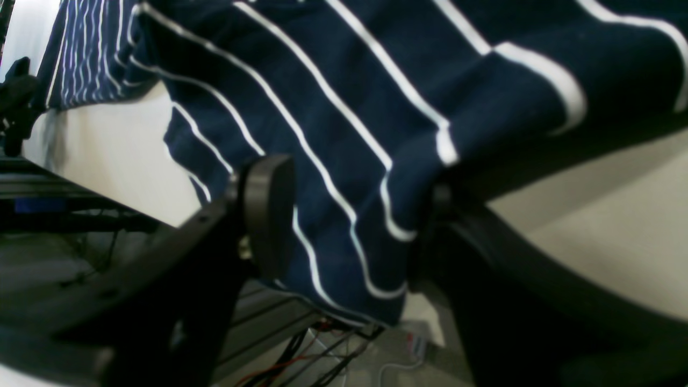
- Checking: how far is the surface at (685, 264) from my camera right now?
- About 2.9 inches.
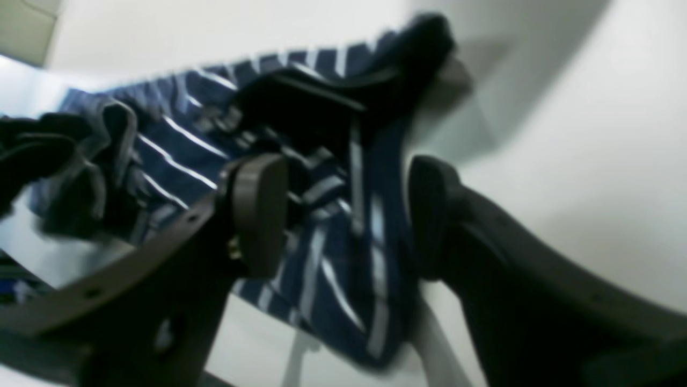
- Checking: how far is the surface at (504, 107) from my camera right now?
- About 6.5 inches.
